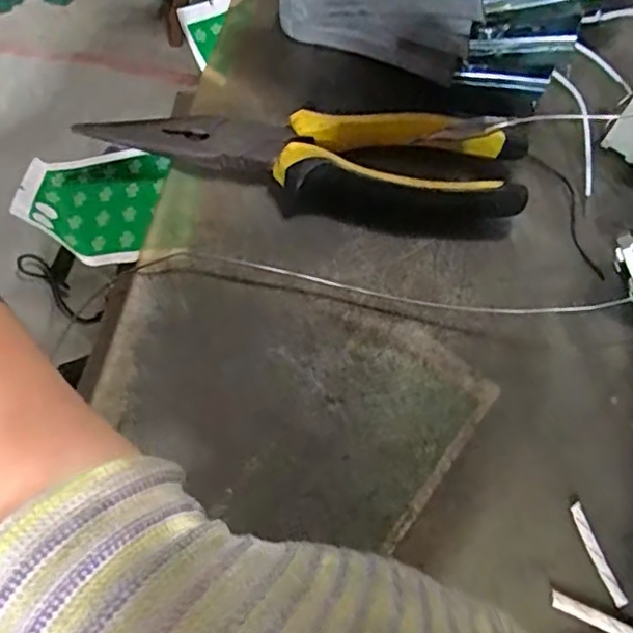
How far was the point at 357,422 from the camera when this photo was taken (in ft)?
0.834

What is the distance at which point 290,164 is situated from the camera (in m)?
0.276

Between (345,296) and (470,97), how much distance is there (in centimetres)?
12.3

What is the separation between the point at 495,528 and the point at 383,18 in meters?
0.221

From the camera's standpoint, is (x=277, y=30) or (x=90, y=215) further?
(x=277, y=30)

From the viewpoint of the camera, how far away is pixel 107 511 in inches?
5.86

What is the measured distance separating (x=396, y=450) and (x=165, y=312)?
0.107 meters

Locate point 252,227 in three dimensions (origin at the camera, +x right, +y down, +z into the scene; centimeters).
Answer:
(-2.8, -3.9, 28.6)

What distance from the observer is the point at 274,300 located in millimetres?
270

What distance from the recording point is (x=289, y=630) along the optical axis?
128 mm

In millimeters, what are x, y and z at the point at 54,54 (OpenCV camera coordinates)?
(-511, -511, 1272)

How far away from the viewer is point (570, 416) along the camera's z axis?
0.858 feet

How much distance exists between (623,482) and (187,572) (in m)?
0.187

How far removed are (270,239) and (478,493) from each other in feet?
0.445

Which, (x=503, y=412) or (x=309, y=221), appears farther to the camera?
(x=309, y=221)

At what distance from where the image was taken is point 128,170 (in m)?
0.299

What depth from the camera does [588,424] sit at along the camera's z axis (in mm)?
262

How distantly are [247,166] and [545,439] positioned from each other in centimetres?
16.8

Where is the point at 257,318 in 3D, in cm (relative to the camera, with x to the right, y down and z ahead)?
(-2.4, 0.1, 26.6)

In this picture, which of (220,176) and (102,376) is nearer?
(102,376)

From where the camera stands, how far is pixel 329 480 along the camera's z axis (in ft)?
0.803

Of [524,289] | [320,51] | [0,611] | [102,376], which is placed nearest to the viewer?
[0,611]

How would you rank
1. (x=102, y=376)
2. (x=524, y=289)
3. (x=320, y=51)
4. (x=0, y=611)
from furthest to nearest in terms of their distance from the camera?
(x=320, y=51)
(x=524, y=289)
(x=102, y=376)
(x=0, y=611)
